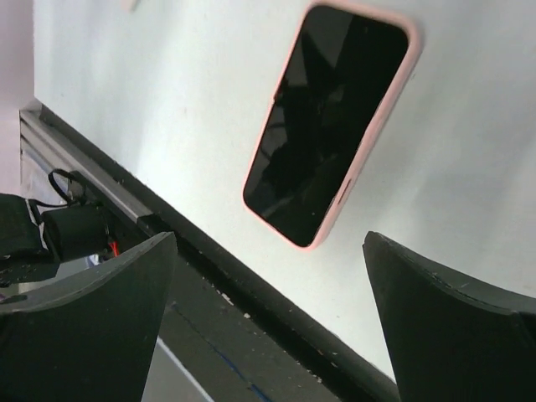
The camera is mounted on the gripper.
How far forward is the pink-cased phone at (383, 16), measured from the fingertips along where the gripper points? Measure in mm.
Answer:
Projected onto the approach axis, the distance from the fingertips to the pink-cased phone at (383, 16) comes to 109 millimetres.
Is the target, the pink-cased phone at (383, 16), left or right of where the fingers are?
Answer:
Compared with the jaws, the pink-cased phone at (383, 16) is off to the right.
